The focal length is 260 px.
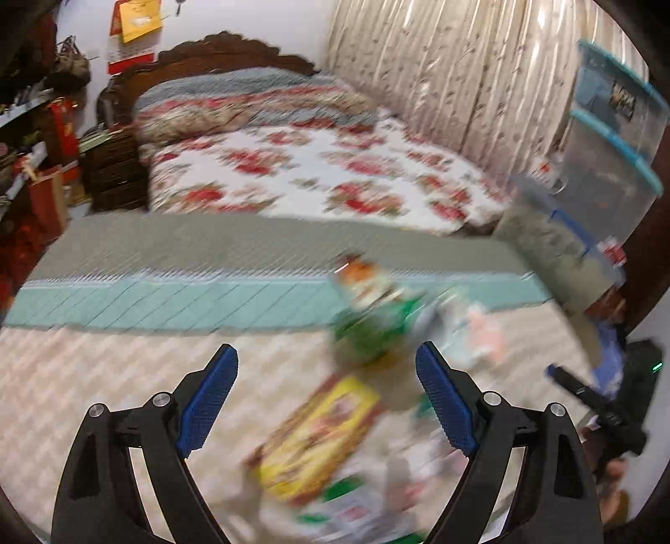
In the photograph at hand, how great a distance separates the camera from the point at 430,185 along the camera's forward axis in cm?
87.6

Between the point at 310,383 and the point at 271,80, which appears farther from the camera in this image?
the point at 271,80

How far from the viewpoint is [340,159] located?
89.3cm

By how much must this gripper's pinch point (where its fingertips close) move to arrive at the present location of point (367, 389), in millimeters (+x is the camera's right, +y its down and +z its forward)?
(34, 63, 87)

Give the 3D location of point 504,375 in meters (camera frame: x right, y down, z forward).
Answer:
(0.239, 0.127, 0.276)

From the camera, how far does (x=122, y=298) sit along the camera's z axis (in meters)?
0.235

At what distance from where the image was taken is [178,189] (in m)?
0.571

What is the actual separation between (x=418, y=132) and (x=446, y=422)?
1.741 meters

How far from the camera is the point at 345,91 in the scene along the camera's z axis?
131.2cm

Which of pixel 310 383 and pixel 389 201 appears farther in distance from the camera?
pixel 389 201

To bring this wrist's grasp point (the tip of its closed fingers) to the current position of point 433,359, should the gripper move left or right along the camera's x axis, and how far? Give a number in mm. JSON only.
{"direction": "right", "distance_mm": 42}

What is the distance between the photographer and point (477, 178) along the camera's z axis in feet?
3.517

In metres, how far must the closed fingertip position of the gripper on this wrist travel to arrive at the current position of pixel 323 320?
0.158

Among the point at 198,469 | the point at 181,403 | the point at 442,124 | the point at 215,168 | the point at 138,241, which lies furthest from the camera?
the point at 442,124

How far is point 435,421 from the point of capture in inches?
8.75

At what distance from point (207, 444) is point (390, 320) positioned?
185 millimetres

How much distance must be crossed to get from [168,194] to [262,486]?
0.667 m

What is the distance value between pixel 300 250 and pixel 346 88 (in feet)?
5.824

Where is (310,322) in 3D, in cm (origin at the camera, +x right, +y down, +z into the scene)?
(-2.1, 4.4, 28.3)

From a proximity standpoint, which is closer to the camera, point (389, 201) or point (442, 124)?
point (389, 201)

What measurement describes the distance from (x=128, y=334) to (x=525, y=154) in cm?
154.6

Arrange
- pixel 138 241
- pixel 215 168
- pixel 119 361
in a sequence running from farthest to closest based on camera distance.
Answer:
pixel 215 168 → pixel 138 241 → pixel 119 361

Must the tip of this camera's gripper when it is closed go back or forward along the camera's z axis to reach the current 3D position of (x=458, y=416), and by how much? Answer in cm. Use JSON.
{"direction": "back", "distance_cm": 6.2}

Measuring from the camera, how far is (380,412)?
22.2cm

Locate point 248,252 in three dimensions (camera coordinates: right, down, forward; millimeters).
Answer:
(-112, -42, 345)

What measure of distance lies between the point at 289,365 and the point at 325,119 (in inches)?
53.29

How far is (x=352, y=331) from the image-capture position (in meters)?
0.208
